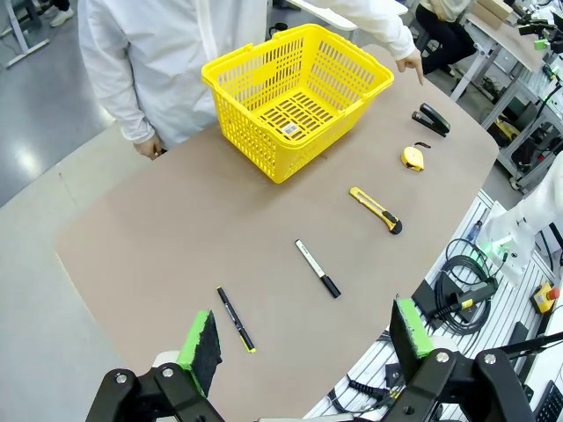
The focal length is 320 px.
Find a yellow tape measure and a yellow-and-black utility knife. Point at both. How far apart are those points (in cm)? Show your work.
Yellow tape measure: at (413, 157), depth ≈ 76.5 cm
Yellow-and-black utility knife: at (376, 208), depth ≈ 69.5 cm
Offset across the image ≈ 18.7 cm
Depth offset = 76.5 − 69.5 = 7.0 cm
Distance = √(offset across the image² + depth offset²) = √(18.7² + 7.0²) = 20.0 cm
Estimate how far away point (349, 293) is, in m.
0.615
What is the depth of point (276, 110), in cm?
77.4
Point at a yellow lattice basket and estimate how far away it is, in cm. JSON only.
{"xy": [303, 145], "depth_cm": 53.0}
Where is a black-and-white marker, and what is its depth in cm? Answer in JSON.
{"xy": [318, 269], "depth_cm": 61.5}
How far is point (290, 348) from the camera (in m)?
0.553
